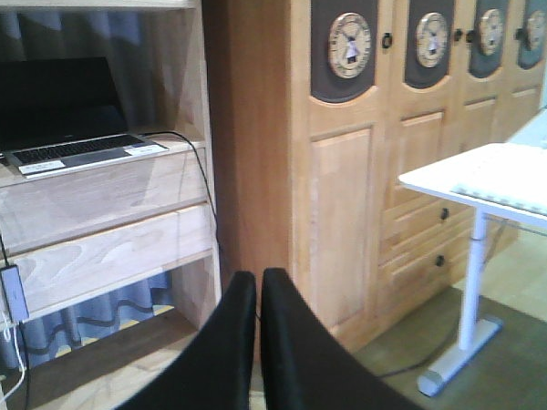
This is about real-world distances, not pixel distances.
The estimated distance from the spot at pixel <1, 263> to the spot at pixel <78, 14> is 71.0 cm.
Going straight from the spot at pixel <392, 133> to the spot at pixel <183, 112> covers 63.1 cm.
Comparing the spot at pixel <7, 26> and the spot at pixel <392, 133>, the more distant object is the spot at pixel <392, 133>.
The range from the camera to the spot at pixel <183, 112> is 123.8 cm.
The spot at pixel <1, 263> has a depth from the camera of 93.6 cm.
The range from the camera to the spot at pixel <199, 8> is 106.5 cm.
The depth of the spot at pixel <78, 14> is 122.1 cm.
